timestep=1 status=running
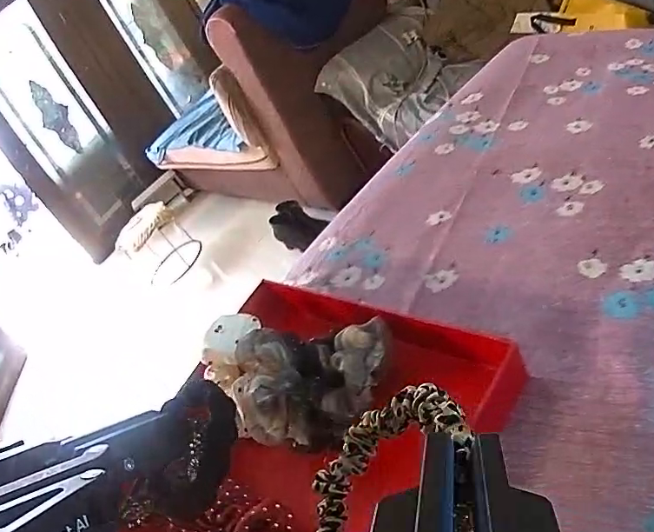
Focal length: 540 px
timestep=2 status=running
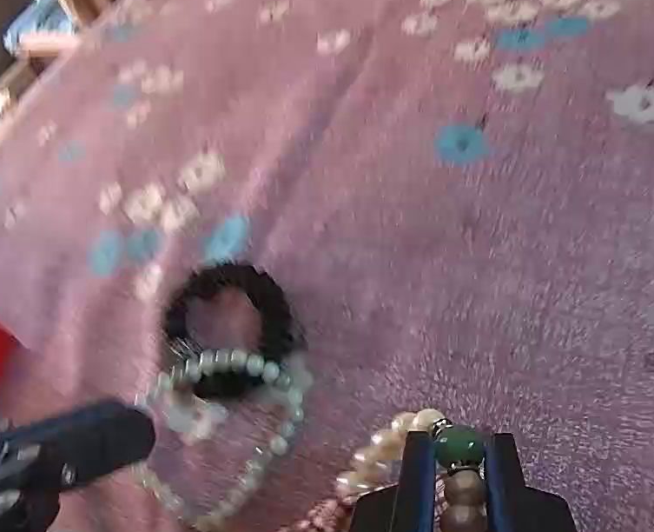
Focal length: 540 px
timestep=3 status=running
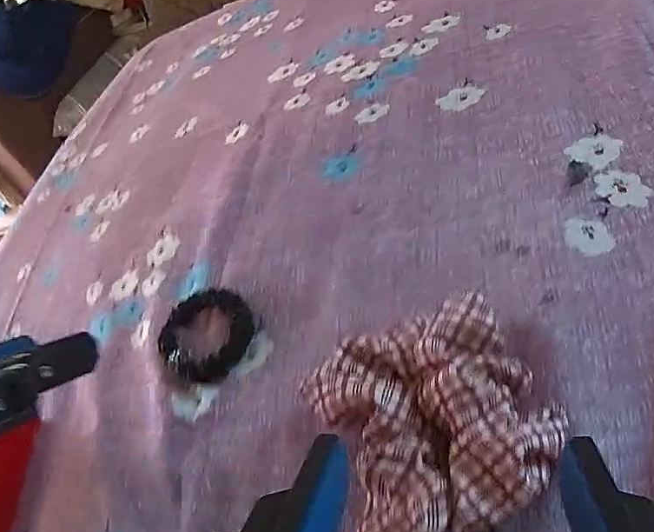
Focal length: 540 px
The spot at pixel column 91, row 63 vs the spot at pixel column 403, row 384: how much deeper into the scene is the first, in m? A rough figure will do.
1.6 meters.
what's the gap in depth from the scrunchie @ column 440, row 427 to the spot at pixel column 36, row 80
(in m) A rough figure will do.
1.4 meters.
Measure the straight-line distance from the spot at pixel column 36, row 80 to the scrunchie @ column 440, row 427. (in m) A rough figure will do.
1.9 meters.
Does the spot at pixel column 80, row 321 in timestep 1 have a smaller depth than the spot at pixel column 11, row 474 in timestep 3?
Nope.
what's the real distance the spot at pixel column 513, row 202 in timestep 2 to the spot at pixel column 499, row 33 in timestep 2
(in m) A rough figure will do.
0.1 meters.
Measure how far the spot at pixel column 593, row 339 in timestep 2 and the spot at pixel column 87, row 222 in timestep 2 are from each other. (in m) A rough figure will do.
0.3 meters.
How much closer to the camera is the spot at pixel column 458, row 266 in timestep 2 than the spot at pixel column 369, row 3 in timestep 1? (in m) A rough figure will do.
1.7 meters.
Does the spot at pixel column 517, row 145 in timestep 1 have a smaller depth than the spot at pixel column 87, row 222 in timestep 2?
Nope.
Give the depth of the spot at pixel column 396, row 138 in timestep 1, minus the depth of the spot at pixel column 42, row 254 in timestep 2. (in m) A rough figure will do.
1.4 meters.
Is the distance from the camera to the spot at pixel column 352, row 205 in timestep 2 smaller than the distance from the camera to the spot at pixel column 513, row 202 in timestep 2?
Nope.
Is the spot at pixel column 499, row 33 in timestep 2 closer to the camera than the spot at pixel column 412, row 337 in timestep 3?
Nope.
